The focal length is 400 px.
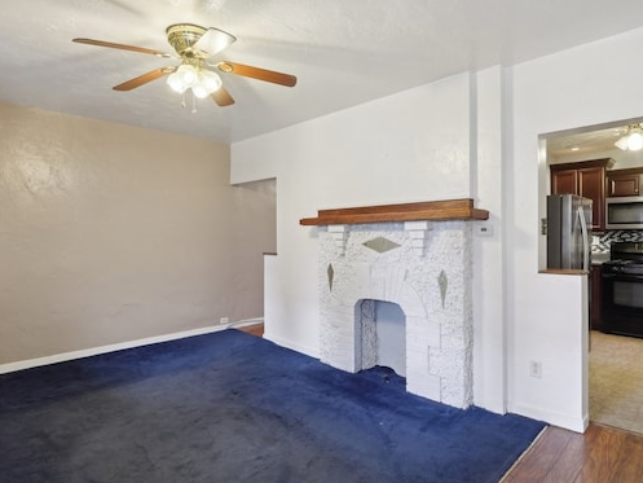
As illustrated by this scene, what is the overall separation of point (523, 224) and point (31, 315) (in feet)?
15.4

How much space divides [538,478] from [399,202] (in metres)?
2.20

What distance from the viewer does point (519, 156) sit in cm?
289

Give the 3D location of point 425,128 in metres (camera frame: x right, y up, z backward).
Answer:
(0.88, 0.95, -3.30)

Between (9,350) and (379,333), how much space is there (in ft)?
12.0

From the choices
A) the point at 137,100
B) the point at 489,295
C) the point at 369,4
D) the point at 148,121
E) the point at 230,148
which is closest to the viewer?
the point at 369,4

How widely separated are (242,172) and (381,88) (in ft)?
8.43

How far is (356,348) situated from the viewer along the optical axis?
3862mm

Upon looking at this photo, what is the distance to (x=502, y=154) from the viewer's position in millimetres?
2913

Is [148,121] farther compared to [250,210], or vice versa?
[250,210]

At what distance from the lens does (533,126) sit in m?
2.81

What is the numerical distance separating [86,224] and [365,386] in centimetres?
347

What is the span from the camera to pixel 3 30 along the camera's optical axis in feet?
8.27

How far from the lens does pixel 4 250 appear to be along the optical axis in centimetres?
401

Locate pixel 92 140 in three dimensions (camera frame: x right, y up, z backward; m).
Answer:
(-2.52, 1.12, -4.47)

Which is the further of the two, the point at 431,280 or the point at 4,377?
the point at 4,377

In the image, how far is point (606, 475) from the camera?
7.09 ft

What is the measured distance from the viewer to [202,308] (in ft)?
17.6

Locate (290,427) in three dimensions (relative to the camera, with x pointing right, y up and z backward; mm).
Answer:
(-213, -1297, -2779)

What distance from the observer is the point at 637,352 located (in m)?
4.31

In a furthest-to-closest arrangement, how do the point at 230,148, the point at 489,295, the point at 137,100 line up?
the point at 230,148
the point at 137,100
the point at 489,295

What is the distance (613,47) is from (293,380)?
3.52 meters

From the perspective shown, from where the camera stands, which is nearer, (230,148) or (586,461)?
(586,461)
